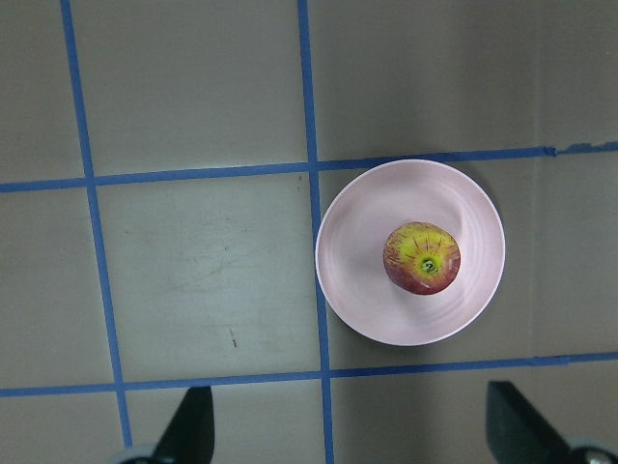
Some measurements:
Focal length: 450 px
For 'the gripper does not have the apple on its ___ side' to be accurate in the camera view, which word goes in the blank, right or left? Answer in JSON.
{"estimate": "left"}
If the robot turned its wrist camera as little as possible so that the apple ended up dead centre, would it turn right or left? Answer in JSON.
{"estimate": "right"}
